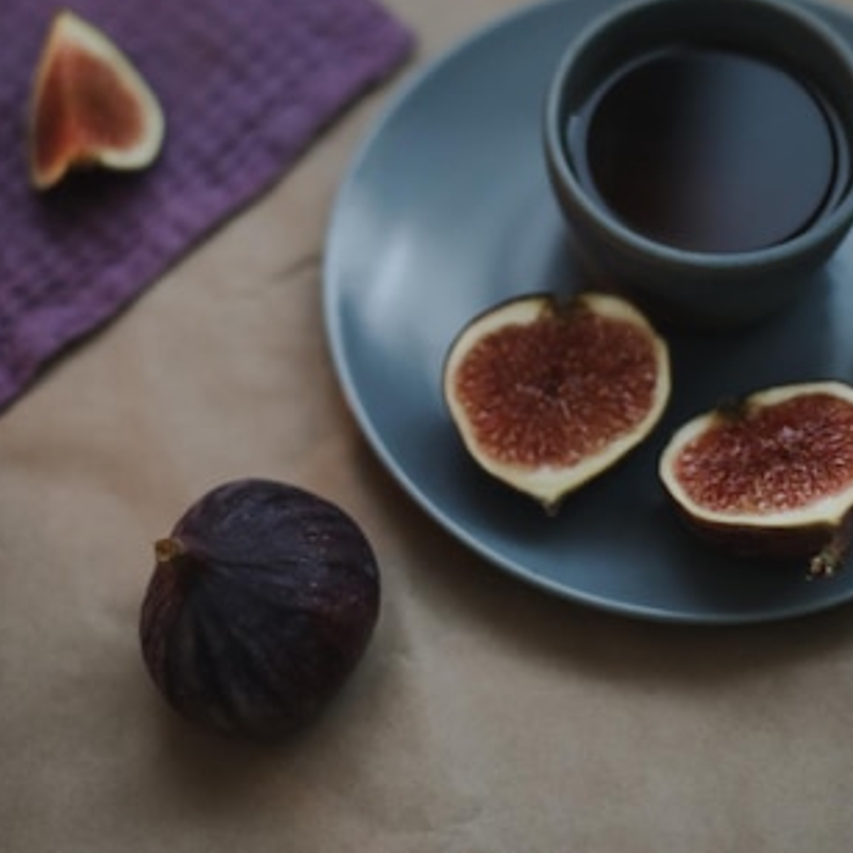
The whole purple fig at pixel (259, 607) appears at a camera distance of 0.517 m.
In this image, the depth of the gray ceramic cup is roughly 0.524 m.
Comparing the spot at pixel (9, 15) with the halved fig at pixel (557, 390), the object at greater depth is the spot at pixel (9, 15).
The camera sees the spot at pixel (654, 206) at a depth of 0.551 m.
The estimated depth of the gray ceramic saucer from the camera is 0.560 m.
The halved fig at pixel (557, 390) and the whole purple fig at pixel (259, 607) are 0.085 m apart.
